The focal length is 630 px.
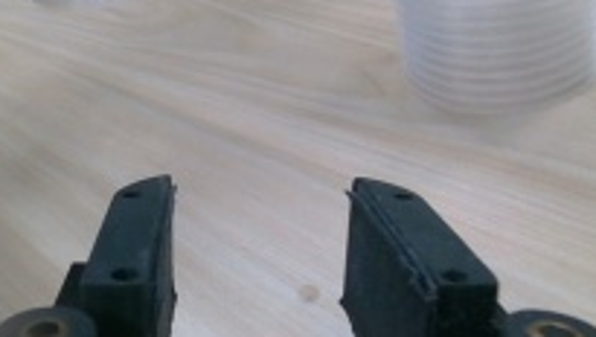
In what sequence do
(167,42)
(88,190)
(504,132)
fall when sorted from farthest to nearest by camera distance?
(167,42), (88,190), (504,132)

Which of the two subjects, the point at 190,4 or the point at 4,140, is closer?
the point at 4,140

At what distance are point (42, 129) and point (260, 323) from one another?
16.9 cm

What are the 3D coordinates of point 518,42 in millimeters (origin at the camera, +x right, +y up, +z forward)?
(67, 39, 207)

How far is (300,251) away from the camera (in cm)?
20.2

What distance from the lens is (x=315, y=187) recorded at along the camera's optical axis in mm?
222

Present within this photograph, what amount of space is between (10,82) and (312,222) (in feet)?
0.717

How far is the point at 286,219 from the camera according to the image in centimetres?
21.4

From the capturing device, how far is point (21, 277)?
0.223m

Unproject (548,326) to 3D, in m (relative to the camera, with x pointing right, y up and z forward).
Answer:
(0.027, -0.017, 0.072)

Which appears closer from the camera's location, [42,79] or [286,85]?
[286,85]

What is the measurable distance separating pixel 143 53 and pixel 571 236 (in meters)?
0.219

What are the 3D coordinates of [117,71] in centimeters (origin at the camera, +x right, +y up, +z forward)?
(-9.3, 5.0, 31.6)

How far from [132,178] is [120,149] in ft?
0.073

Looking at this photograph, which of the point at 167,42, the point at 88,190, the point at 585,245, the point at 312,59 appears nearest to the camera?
the point at 585,245

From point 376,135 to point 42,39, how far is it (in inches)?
9.24

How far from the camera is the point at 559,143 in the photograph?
211 mm

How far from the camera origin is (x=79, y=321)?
0.069m

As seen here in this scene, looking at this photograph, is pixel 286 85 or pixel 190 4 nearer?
pixel 286 85

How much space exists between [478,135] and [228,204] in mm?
88

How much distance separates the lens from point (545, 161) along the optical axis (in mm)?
207

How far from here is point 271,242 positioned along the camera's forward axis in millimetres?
208

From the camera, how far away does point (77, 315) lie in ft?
0.231
